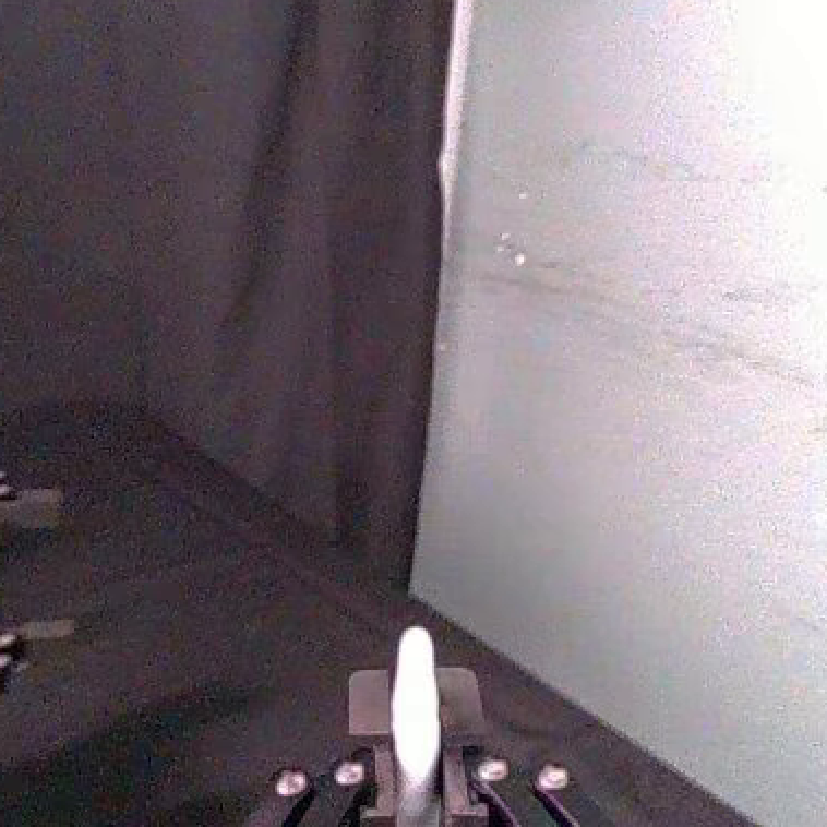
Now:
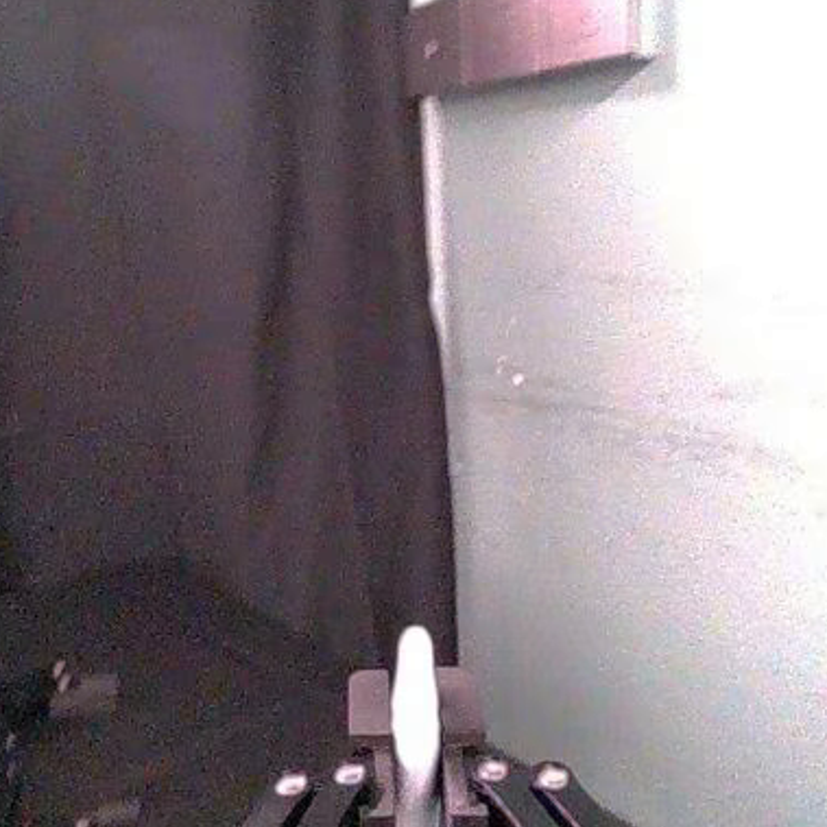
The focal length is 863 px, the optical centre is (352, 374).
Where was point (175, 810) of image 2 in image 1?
[112, 647]
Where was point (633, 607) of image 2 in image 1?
[605, 507]
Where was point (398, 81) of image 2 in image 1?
out of view
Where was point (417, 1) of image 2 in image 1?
out of view
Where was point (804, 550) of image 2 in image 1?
[794, 467]
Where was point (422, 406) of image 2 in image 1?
[415, 277]
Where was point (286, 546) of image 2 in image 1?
[255, 405]
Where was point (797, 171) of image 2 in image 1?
out of view
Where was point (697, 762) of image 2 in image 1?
[643, 666]
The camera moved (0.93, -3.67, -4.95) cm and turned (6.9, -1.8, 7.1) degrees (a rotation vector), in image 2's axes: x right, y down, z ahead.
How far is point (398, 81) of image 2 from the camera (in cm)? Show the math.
In image 1: out of view, so can't triangulate
Depth by eye ≈ 84.4 cm
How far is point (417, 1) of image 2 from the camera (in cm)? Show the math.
In image 1: out of view, so can't triangulate
Depth by eye ≈ 83.2 cm
